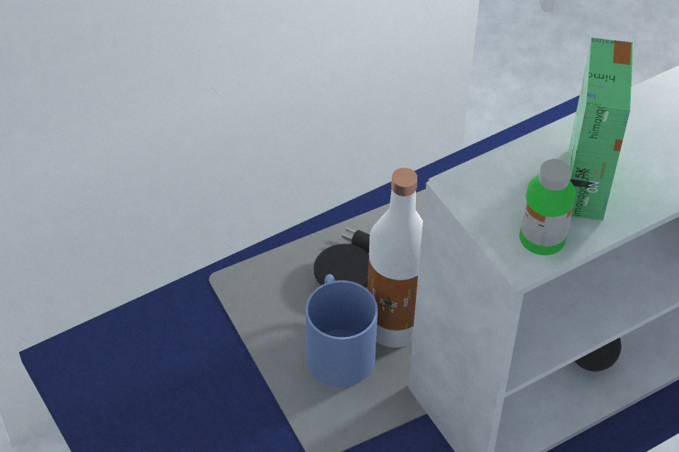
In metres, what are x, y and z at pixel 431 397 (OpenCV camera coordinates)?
(0.115, 0.215, 1.772)

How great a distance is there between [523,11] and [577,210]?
1.88 metres

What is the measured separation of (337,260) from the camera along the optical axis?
6.296 ft

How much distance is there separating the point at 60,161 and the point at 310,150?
481 millimetres

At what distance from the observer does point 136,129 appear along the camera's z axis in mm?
2142

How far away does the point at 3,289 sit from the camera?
2235 millimetres

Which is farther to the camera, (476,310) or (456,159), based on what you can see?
(456,159)

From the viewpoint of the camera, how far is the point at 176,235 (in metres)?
2.38

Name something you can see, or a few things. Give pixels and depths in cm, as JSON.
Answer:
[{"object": "bottle", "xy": [396, 262], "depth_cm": 173.0}]

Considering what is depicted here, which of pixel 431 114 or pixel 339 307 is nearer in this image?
pixel 339 307

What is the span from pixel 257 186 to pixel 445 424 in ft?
2.49

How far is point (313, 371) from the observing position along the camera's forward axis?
1837mm

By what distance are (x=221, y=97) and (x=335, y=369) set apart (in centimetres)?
57.4

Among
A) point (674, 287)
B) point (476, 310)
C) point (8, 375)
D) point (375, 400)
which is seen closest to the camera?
point (476, 310)

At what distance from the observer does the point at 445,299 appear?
1.60 m

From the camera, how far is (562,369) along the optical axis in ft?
6.04

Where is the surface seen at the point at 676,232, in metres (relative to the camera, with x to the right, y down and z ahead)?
(0.411, 0.008, 1.732)

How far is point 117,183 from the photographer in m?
2.20
